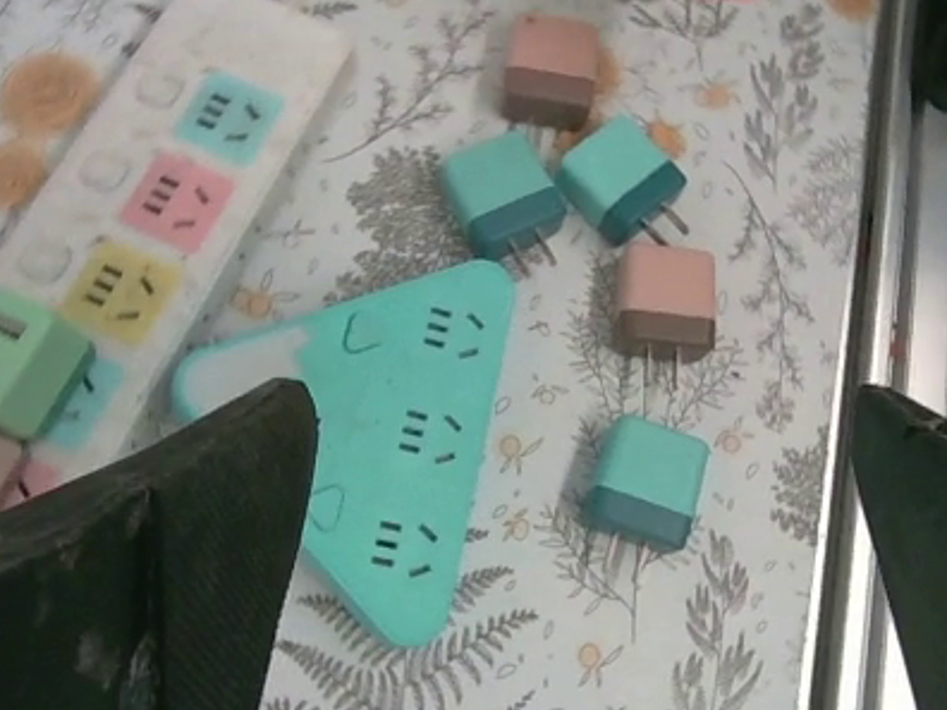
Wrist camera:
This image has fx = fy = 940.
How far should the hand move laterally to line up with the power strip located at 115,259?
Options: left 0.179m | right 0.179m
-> left 0.179m
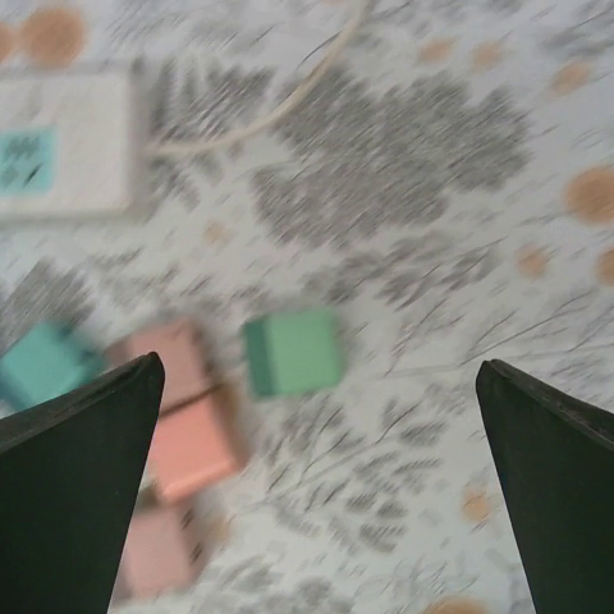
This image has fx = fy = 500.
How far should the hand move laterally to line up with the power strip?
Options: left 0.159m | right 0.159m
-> left 0.159m
